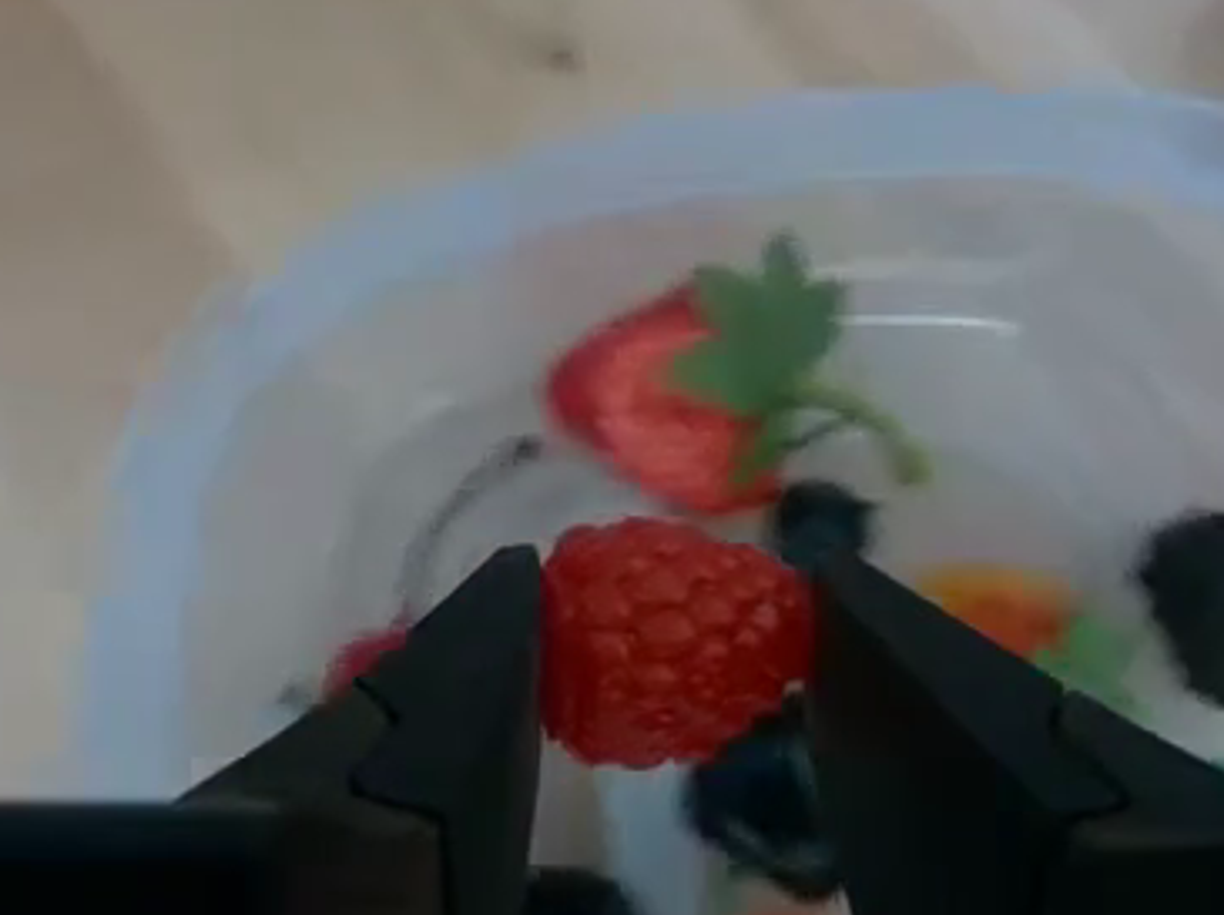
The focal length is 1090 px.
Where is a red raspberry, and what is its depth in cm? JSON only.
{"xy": [669, 641], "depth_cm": 9.5}
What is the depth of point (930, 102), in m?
0.18
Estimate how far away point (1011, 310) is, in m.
0.16
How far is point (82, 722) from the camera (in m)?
0.16
